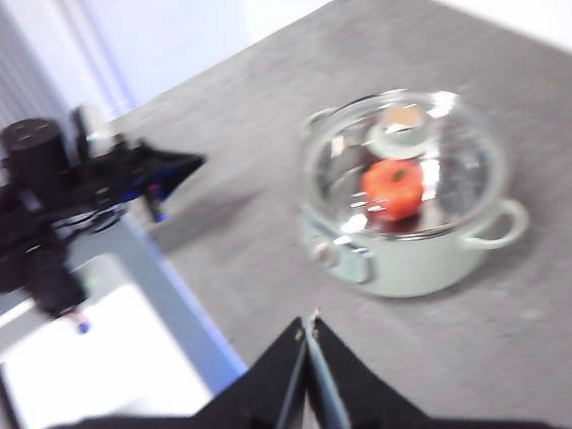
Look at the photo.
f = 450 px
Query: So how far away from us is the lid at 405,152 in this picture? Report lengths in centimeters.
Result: 49.5
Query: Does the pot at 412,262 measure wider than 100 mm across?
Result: Yes.
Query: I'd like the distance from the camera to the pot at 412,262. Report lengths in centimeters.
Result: 48.8
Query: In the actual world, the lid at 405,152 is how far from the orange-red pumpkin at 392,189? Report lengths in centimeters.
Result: 6.5
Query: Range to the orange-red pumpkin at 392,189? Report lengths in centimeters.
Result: 55.1
